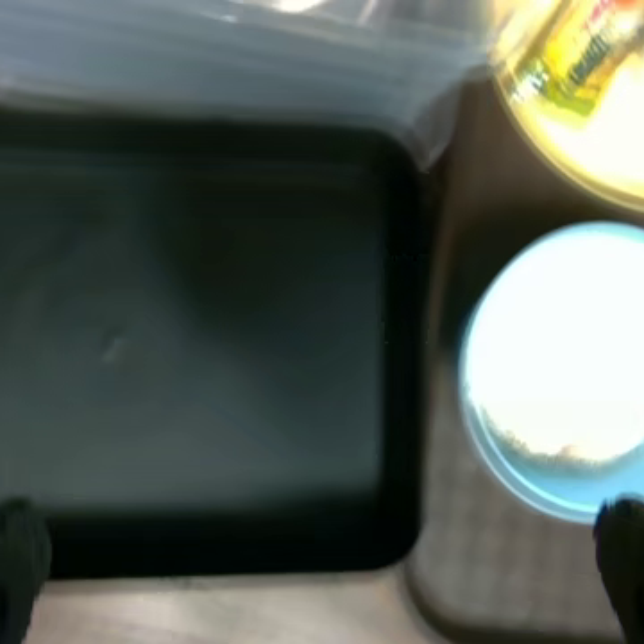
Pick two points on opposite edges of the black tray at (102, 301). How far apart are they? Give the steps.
True size ≈ 18.8 cm
Edge pixels: (85, 118), (85, 576)
Size in the image = 576 - 118 = 458 px
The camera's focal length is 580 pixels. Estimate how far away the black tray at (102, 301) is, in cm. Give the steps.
Distance = focal length · true size / size in the image = 580 · 18.8 / 458 = 23.8 cm
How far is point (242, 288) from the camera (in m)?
0.27
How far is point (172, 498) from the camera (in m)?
0.26
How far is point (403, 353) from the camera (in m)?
0.26
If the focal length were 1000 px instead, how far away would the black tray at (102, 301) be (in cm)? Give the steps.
Distance = focal length · true size / size in the image = 1000 · 18.8 / 458 = 41.0 cm
